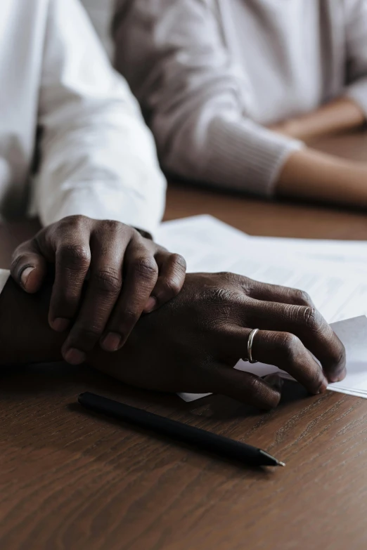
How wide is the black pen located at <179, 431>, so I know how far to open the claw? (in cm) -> Roughly 1.0 cm.
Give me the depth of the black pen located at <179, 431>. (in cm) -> Looks like 53.5 cm.
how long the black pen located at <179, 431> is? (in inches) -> Roughly 5.0 in at its longest.
